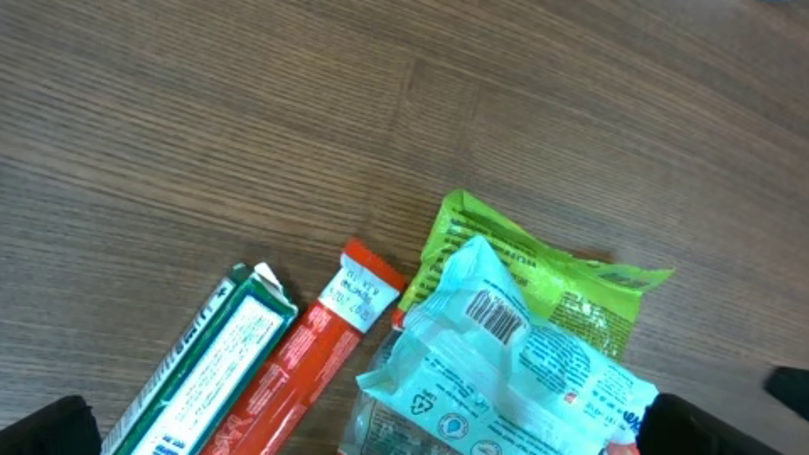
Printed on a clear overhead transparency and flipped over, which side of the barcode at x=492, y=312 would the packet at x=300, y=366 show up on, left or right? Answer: right
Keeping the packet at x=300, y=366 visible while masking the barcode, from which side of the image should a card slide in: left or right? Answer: right
